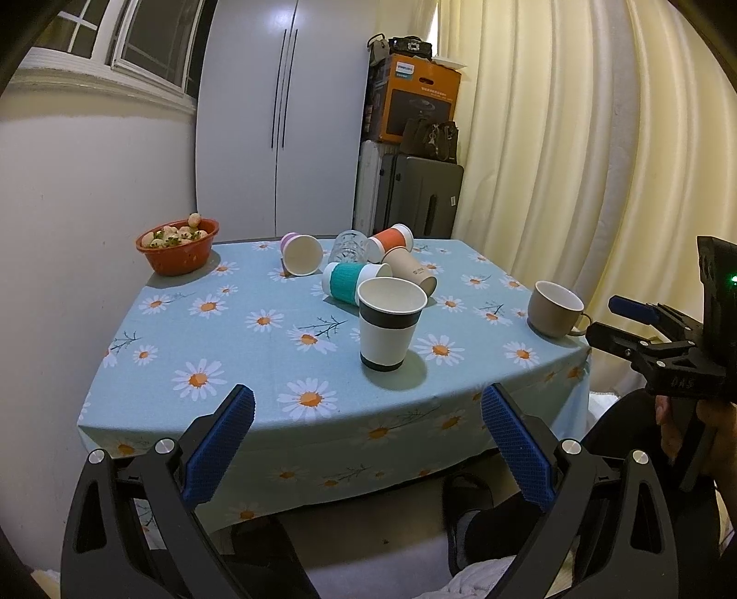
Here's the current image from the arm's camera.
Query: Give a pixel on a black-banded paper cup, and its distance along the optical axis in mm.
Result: <390, 323>, 282 mm
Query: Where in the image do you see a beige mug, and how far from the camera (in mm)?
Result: <555, 309>, 385 mm
